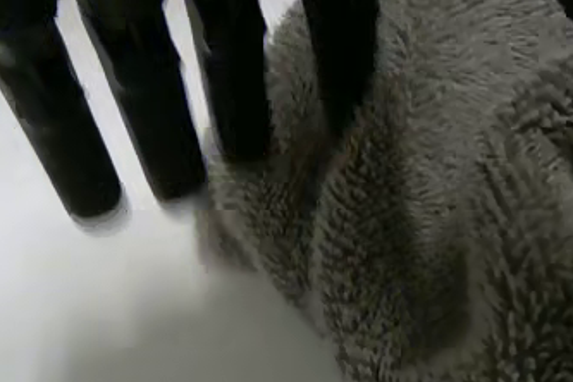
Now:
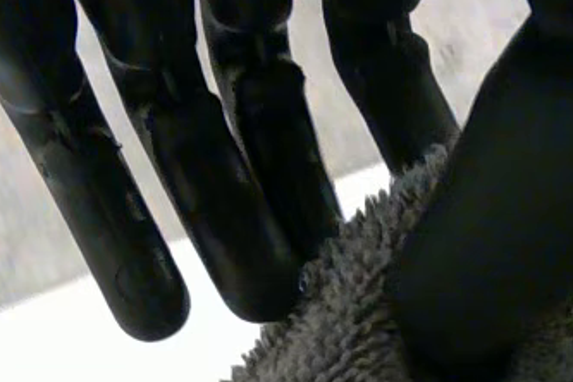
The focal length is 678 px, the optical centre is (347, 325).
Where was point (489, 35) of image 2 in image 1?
out of view
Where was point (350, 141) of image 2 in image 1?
out of view
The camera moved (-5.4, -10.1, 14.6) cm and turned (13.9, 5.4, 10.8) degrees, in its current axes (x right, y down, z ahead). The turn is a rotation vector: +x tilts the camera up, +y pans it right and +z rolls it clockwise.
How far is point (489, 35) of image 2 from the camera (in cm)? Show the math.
Same point in image 1: out of view, so can't triangulate
Depth ≈ 62.5 cm
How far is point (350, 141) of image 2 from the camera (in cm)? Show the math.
Same point in image 1: out of view, so can't triangulate
Depth ≈ 59.7 cm
